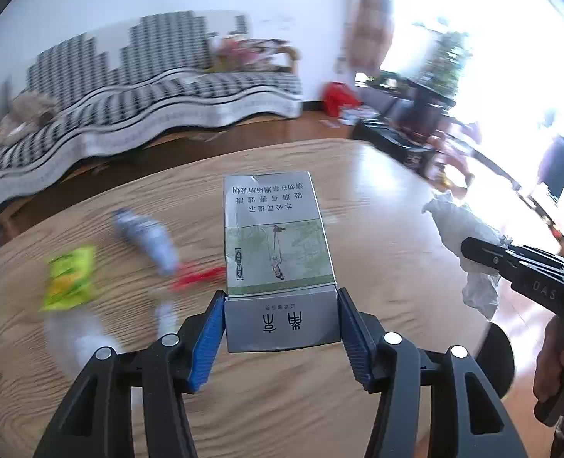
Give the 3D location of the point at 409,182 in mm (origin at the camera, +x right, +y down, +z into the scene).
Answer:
(290, -106, 474)

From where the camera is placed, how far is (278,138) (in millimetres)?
1583

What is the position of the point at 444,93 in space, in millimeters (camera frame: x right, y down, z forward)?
(1674, -1409, 1710)

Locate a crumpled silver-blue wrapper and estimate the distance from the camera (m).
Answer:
[146,239], 0.256 m

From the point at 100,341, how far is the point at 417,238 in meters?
0.464

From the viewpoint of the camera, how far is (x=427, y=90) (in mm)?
1139

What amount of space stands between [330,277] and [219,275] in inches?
6.80

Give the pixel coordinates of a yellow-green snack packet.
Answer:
(70, 281)

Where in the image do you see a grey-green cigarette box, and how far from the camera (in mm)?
[278,262], 121 mm

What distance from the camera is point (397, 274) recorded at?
0.290 metres

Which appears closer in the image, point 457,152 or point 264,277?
point 264,277

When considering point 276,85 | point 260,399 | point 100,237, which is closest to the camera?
point 260,399

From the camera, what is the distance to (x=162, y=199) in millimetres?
344

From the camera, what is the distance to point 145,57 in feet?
2.969

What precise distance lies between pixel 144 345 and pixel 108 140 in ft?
2.798

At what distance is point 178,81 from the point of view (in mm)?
844

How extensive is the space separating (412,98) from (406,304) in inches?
68.07

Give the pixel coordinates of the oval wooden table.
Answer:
(285, 401)

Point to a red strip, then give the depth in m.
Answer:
(196,275), 0.248 m

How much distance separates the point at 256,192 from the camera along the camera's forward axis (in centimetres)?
14.1

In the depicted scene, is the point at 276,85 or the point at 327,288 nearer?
the point at 327,288

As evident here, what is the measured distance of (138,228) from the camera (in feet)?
0.854
